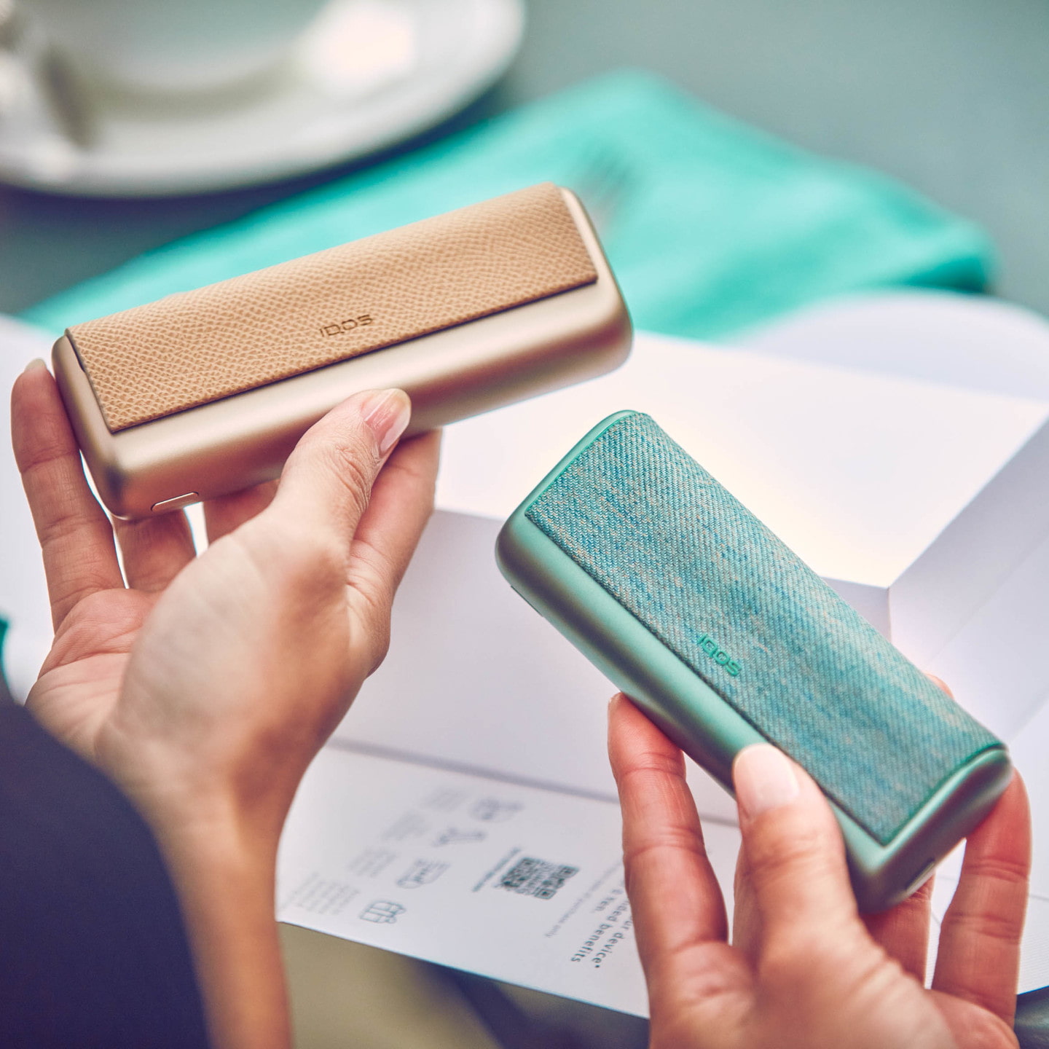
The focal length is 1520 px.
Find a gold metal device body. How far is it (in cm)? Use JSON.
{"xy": [304, 398], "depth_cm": 30.4}
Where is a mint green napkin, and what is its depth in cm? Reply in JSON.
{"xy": [646, 202], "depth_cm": 50.4}
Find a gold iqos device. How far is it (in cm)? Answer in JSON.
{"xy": [339, 342], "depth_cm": 30.7}
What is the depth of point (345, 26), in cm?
55.6
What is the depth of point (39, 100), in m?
0.521
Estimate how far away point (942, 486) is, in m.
0.316
